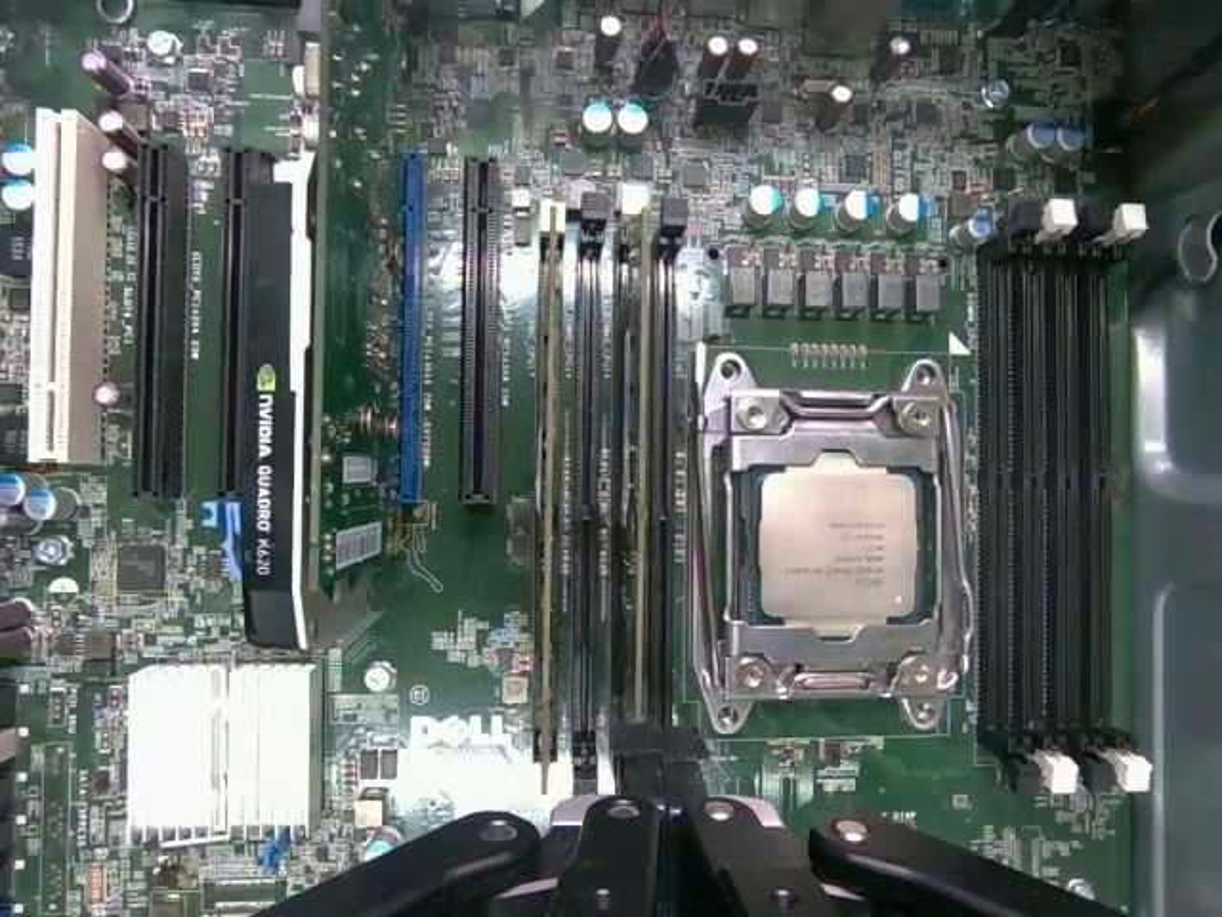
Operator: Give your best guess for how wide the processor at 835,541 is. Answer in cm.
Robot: I'd put it at 4.3cm.
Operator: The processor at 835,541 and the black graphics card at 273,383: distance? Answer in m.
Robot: About 0.143m apart.
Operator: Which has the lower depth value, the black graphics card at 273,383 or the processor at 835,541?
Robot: The nearer one is the black graphics card.
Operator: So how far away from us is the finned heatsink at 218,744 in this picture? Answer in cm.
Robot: Maybe 18.6cm.
